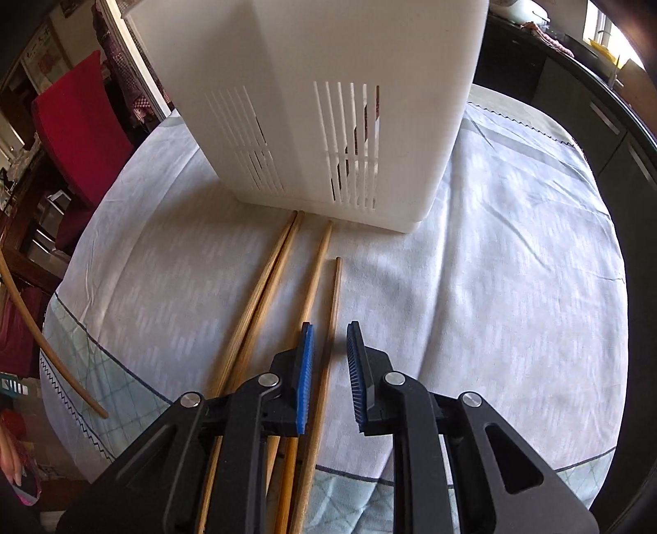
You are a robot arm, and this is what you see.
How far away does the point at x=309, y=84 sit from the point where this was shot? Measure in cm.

Approx. 7.1 cm.

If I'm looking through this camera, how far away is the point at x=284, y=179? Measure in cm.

Approx. 13.0 cm.

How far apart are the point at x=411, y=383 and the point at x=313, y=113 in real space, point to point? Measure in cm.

Approx. 10.3 cm.

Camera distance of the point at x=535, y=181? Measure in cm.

Approx. 15.5 cm.

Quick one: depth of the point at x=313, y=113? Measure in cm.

Approx. 8.4 cm.

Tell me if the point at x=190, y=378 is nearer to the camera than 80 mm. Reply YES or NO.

NO.

